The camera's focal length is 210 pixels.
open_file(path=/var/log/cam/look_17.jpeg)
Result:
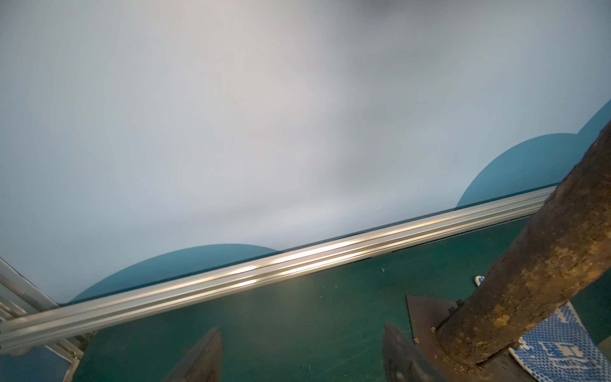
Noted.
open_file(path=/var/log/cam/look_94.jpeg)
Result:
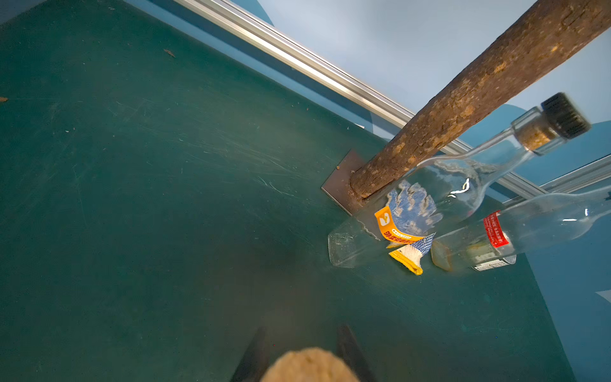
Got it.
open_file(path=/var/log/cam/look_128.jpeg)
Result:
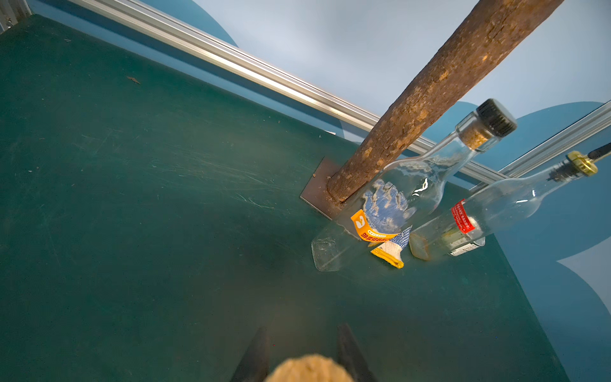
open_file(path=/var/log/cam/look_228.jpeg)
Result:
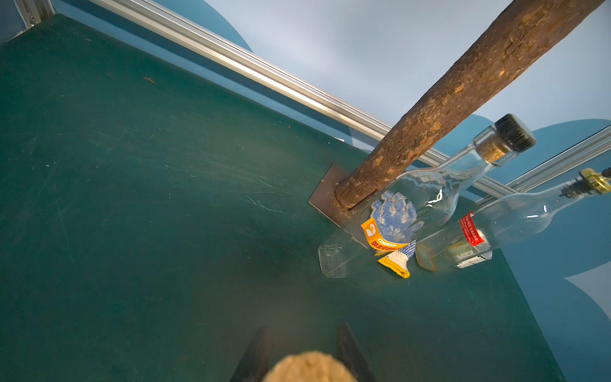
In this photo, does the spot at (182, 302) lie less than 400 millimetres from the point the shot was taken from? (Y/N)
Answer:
Y.
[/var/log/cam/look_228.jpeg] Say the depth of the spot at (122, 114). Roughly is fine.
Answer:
Roughly 321 millimetres from the viewpoint.
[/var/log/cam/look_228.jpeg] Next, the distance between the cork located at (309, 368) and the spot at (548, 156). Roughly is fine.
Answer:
It's about 850 millimetres.
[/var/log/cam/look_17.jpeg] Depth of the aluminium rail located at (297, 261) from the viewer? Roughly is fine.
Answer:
Somewhere near 358 millimetres.
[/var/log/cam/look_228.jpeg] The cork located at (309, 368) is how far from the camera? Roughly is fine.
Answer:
71 millimetres or so.
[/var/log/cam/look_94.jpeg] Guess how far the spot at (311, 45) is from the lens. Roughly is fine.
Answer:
It's 423 millimetres away.
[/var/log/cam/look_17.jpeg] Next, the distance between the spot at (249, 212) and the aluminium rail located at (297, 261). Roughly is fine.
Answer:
I'd say 110 millimetres.
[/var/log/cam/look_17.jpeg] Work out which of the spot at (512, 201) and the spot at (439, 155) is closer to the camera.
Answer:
The spot at (439, 155) is closer.
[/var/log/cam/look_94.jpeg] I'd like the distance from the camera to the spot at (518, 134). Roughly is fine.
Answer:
The depth is 148 millimetres.
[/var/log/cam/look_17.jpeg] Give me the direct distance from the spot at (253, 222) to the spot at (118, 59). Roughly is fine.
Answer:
Close to 238 millimetres.
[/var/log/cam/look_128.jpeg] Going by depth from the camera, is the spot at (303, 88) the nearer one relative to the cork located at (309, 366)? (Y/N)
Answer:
N.
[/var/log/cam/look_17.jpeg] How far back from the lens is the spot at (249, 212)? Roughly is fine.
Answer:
343 millimetres.
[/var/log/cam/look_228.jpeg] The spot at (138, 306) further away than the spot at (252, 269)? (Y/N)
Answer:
N.
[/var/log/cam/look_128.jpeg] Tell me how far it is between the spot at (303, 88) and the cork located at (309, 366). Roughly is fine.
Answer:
Estimated: 453 millimetres.
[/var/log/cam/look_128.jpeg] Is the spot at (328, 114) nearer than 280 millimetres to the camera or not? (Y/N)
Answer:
N.
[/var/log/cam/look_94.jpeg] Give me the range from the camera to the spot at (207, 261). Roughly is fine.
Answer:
Roughly 259 millimetres.
